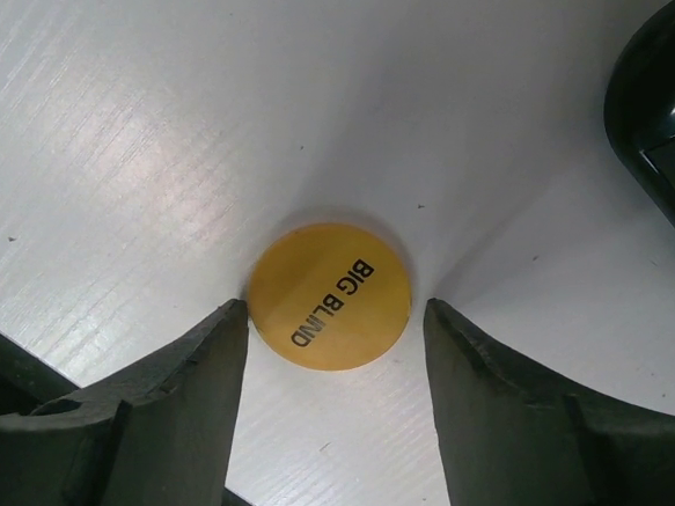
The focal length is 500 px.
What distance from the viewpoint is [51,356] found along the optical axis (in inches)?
6.31

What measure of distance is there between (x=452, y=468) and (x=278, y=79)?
106 mm

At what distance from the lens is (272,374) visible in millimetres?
162

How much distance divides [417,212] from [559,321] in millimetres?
58

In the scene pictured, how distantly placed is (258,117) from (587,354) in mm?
124

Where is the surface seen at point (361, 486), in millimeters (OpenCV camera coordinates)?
(9, 85, 182)

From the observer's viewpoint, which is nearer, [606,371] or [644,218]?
[644,218]

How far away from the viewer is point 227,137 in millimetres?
132

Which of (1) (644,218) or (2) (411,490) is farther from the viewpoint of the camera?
(2) (411,490)

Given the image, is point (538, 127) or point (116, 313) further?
point (116, 313)

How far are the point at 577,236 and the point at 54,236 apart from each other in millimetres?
150

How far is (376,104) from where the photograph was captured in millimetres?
128

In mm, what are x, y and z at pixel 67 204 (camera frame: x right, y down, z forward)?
(-76, -14, 140)

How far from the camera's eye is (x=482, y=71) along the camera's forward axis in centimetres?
12.4

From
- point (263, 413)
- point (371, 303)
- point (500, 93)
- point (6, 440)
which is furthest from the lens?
point (263, 413)

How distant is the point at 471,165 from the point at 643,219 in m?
0.052

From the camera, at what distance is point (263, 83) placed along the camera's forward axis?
0.126 meters

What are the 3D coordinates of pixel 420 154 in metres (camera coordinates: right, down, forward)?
(0.022, -0.026, 0.133)

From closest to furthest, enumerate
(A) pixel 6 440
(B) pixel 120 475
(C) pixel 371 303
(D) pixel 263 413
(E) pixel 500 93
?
(A) pixel 6 440 < (B) pixel 120 475 < (E) pixel 500 93 < (C) pixel 371 303 < (D) pixel 263 413

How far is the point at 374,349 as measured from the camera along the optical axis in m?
0.154

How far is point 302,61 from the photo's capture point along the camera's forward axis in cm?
12.4

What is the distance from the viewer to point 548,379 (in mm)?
87

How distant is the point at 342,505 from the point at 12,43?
17.9 centimetres
